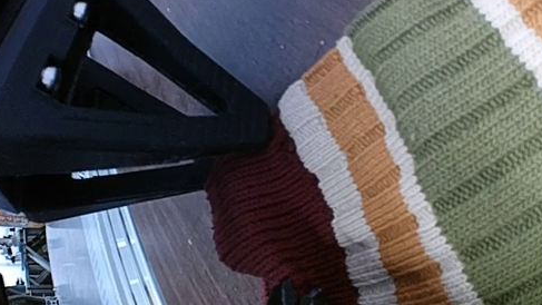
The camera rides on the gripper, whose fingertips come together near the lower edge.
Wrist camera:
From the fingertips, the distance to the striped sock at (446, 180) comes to 2 inches.
